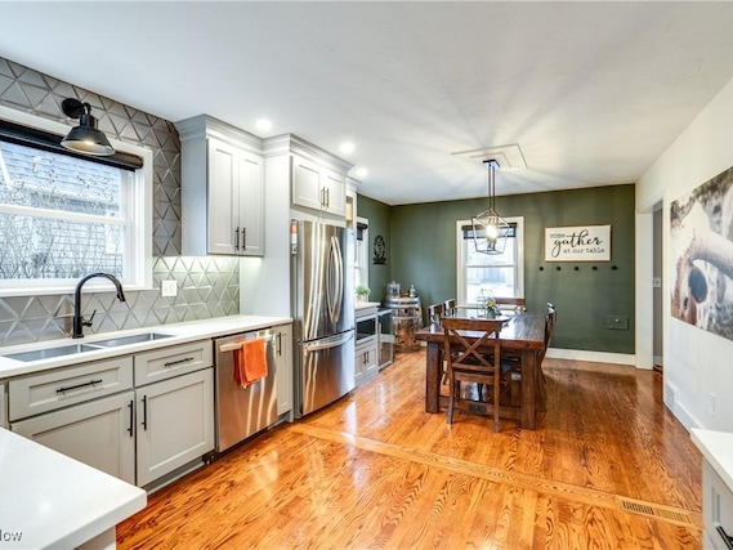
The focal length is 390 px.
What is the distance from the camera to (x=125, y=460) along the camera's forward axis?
2.04 m

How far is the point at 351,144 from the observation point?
141 inches

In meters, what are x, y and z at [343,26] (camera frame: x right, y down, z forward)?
(-0.11, -1.20, 1.86)

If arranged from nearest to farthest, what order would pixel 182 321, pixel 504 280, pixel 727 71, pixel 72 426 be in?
pixel 72 426 → pixel 727 71 → pixel 182 321 → pixel 504 280

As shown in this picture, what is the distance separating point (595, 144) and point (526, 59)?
1.91 m

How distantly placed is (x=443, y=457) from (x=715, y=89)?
2993 mm

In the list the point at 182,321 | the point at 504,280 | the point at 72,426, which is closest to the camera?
the point at 72,426

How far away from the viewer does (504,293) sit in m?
5.98

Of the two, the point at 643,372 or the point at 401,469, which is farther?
the point at 643,372

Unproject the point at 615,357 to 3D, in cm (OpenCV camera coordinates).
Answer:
(338, 112, 530)

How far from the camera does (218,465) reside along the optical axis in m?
2.55

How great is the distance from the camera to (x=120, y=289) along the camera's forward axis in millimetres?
2362

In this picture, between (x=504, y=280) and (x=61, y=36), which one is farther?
(x=504, y=280)

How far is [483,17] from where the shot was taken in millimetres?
1792

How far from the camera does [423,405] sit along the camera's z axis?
12.0ft

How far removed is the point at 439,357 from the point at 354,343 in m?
1.02

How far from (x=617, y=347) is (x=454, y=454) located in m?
3.83

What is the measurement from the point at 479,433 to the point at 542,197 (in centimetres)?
392

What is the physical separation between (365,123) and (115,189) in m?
1.90

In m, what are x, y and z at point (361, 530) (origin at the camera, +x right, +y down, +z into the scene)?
(-0.03, 1.27, 1.92)

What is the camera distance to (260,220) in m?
3.36

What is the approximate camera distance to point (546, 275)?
567 centimetres

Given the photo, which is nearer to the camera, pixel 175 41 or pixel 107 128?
pixel 175 41
